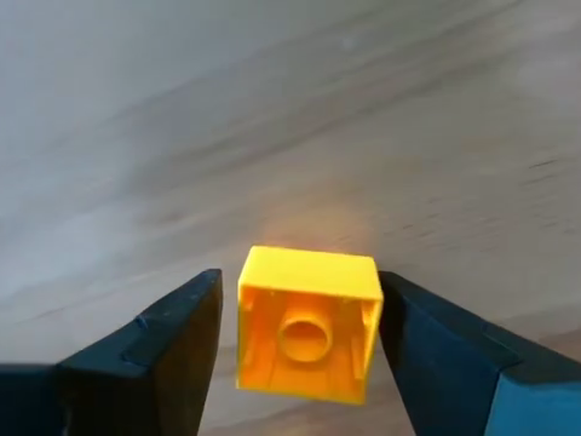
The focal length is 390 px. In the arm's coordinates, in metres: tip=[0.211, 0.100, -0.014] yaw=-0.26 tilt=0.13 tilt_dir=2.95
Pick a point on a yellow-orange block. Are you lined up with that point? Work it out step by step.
Yellow-orange block: pixel (309, 291)
Spot straight below the gripper: (306, 290)
Gap right in the picture ≈ 0.001 m
Gap up in the picture ≈ 0.011 m
Picture right, in the arm's axes = (cos(yaw), sin(yaw)) = (cos(-0.26), sin(-0.26)) = (0.966, -0.257)
Picture up, in the arm's axes = (-sin(yaw), cos(yaw)) = (0.257, 0.966)
Move = gap right * picture right + gap up * picture up = 0.001 * (0.966, -0.257) + 0.011 * (0.257, 0.966) = (0.004, 0.010) m
Goal = tip + move = (0.211, 0.100) + (0.004, 0.010) = (0.215, 0.110) m
Length of the move = sqrt(0.004^2 + 0.010^2) = 0.011 m
Lined up (within 0.02 m)? 0.011 < 0.02, so yes
